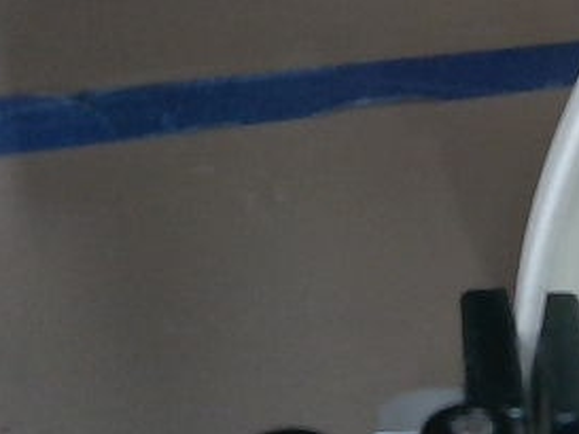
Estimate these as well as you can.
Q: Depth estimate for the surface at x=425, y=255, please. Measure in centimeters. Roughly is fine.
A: 21 centimeters, roughly.
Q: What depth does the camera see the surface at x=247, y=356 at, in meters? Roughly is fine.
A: Roughly 0.21 meters.
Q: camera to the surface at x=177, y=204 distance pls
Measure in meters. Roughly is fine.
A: Somewhere near 0.20 meters.
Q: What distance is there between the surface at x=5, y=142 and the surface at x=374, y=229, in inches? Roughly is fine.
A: roughly 3 inches
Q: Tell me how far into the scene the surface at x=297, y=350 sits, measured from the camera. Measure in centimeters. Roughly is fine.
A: The camera is 21 centimeters from the surface at x=297, y=350.
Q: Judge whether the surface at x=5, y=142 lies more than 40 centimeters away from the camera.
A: No.
